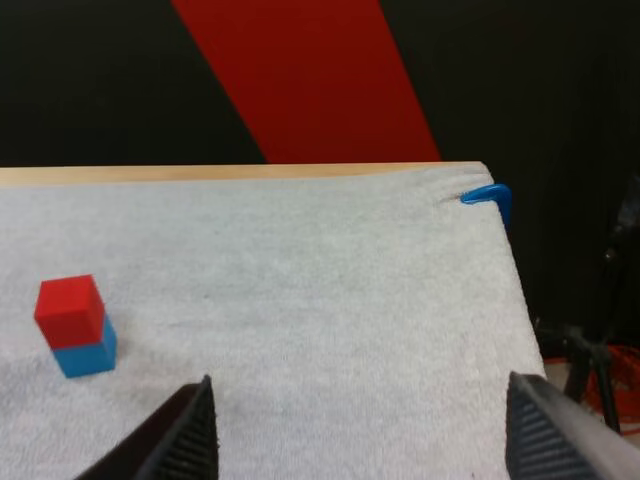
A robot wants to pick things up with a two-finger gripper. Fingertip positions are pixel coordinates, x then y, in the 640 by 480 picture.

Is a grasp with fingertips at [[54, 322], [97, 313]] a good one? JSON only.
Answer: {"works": false, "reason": "too_narrow"}

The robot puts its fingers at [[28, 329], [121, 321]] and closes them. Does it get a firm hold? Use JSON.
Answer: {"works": true}

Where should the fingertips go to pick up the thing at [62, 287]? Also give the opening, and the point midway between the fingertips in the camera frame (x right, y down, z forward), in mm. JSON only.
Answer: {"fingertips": [[27, 326], [123, 316]], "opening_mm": 76, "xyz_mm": [-201, 58, 490]}

